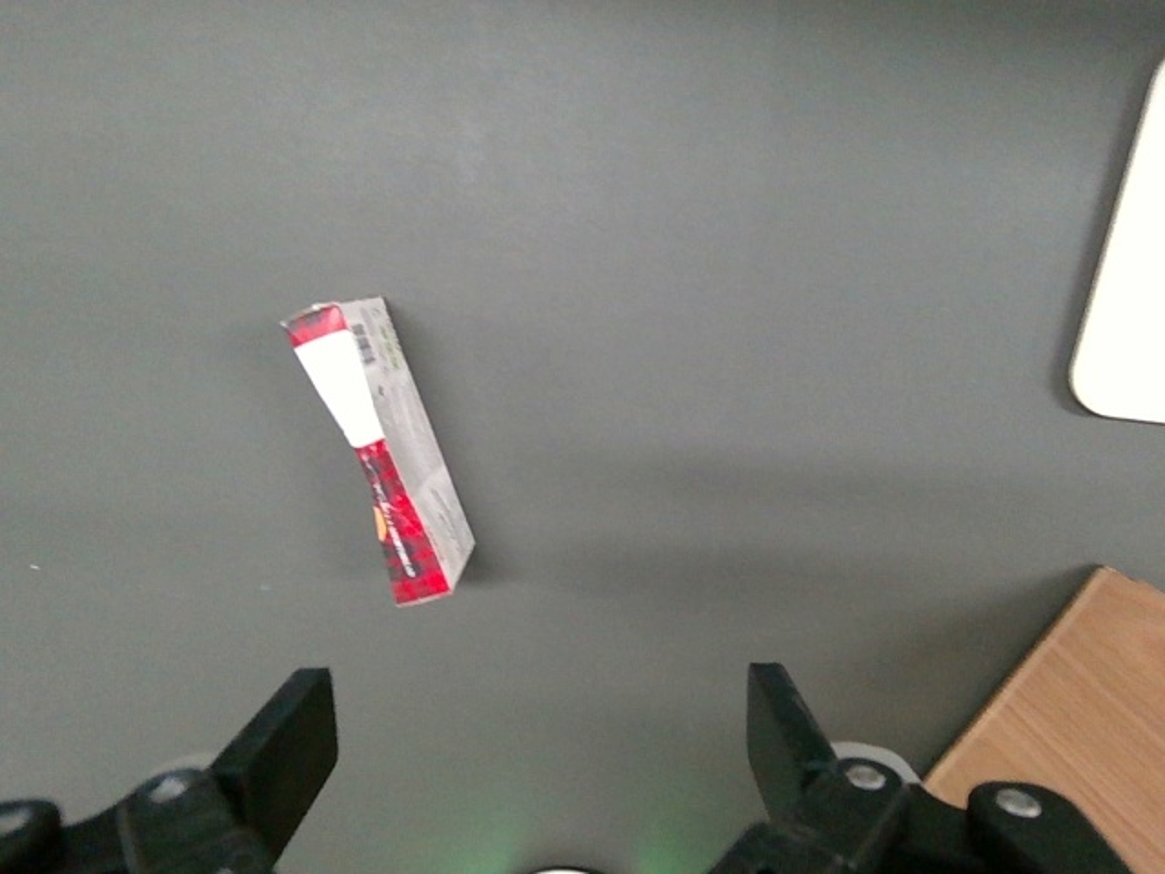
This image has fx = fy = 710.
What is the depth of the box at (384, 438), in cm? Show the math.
Actual size: about 21.3 cm
Edges: (329, 303), (448, 593)
Apparent size = sqrt((448 - 329)^2 + (593 - 303)^2) = 313 px
Depth = focal length * actual size / apparent size = 710 * 21.3 / 313 = 48.3 cm
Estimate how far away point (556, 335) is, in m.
0.55
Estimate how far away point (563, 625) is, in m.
0.61
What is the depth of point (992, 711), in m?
0.57
